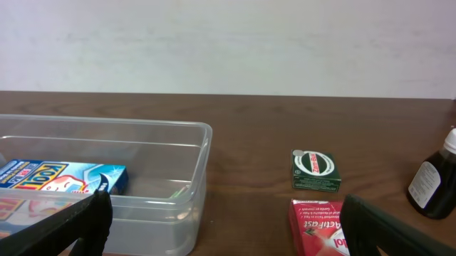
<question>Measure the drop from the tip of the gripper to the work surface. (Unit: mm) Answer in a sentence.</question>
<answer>The drop is 168 millimetres.</answer>
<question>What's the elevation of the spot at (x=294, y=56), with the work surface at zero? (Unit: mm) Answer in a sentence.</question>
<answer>Its height is 103 millimetres.</answer>
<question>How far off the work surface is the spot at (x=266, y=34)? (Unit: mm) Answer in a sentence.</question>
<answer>It's 150 millimetres up.</answer>
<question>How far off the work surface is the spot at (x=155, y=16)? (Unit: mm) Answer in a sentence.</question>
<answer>Its height is 187 millimetres.</answer>
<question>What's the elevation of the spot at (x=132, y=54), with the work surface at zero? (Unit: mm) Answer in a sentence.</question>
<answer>Its height is 103 millimetres.</answer>
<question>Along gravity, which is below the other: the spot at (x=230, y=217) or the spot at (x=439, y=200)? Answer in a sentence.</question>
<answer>It's the spot at (x=230, y=217).</answer>
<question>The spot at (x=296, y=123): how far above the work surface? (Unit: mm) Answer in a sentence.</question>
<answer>Its height is 0 millimetres.</answer>
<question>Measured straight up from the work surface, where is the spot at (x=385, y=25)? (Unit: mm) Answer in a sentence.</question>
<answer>Its height is 171 millimetres.</answer>
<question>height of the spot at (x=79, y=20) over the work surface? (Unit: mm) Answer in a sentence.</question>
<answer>Its height is 180 millimetres.</answer>
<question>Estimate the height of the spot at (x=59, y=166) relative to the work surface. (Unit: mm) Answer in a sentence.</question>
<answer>Its height is 37 millimetres.</answer>
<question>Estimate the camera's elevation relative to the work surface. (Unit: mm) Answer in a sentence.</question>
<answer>The camera is at 247 millimetres.</answer>
